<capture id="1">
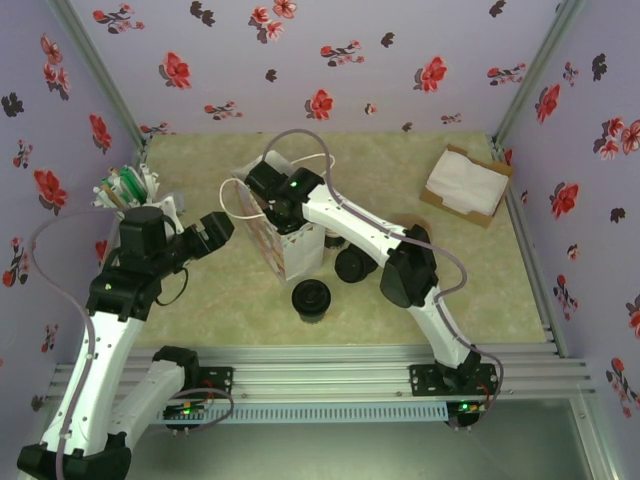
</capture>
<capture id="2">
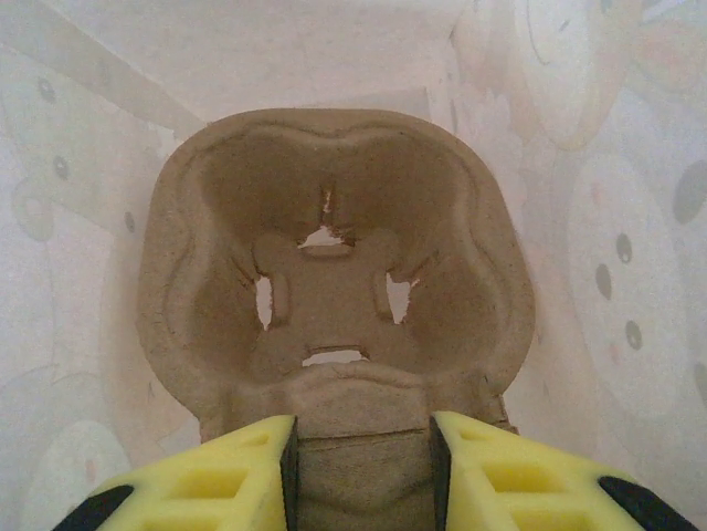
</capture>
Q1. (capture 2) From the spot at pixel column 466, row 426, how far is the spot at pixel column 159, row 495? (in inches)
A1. Just about 2in.

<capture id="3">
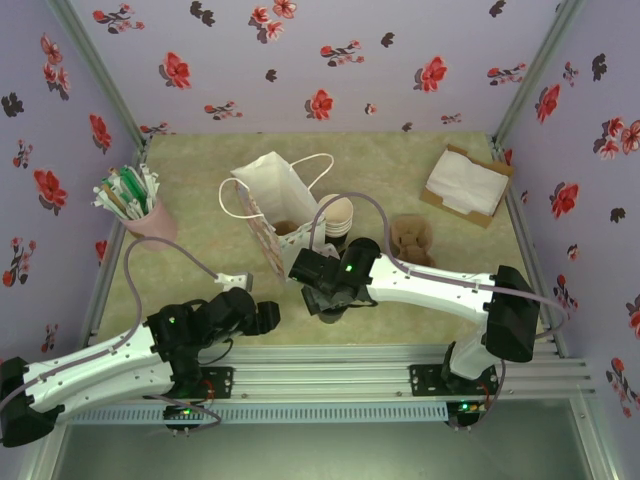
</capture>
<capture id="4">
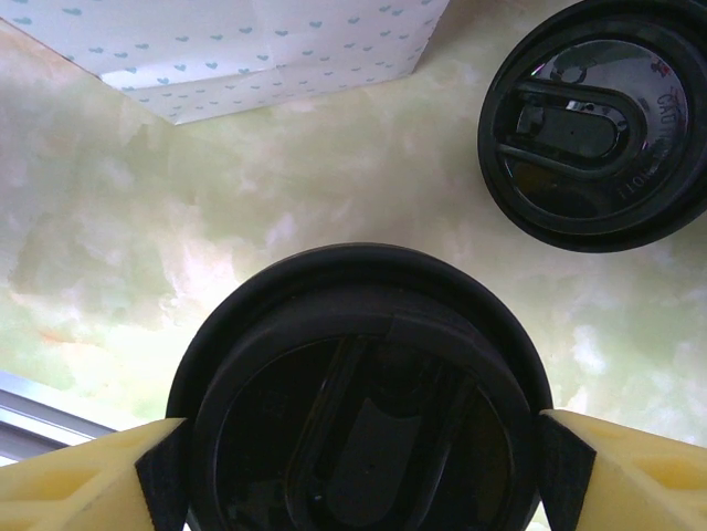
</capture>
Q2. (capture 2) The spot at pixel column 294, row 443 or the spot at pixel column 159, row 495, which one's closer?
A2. The spot at pixel column 159, row 495.

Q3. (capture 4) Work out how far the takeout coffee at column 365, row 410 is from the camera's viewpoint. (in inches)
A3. It's roughly 3in from the lens.

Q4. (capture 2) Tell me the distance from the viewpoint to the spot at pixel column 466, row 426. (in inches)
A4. 3in from the camera.

